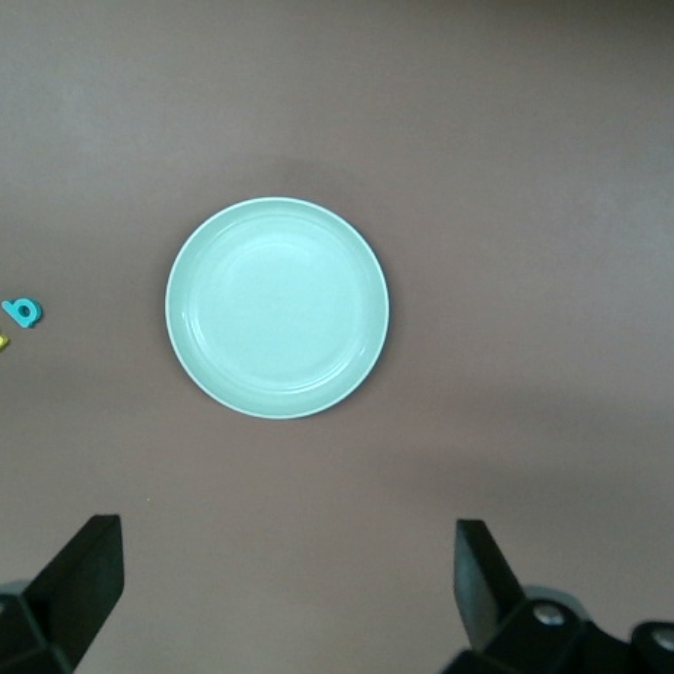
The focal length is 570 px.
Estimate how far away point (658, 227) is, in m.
0.504
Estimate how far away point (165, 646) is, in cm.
58.5
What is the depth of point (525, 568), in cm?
55.6
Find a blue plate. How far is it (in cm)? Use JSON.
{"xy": [277, 297], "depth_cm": 51.9}
